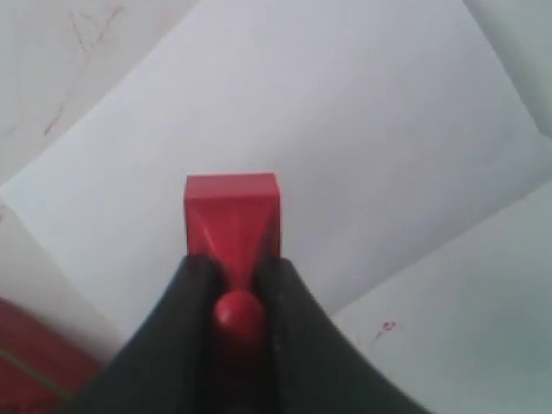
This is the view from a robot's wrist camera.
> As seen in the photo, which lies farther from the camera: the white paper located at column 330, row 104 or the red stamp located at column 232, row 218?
the white paper
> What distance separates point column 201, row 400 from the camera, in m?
about 0.096 meters
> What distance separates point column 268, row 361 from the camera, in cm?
about 10.4 centimeters
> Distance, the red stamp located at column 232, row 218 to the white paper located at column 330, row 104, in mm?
about 72 millimeters
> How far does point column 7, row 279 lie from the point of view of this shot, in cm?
about 18.4 centimeters
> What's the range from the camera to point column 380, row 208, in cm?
about 18.2 centimeters
